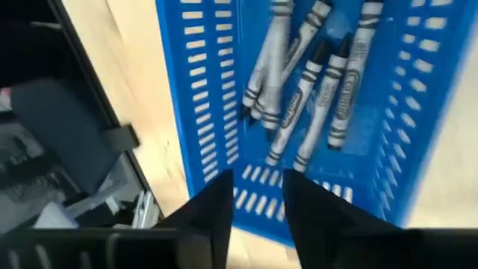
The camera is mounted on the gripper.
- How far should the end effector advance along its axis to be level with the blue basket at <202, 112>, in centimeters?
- about 4.2 centimeters
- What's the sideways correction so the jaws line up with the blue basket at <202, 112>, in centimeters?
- left 3.1 centimeters
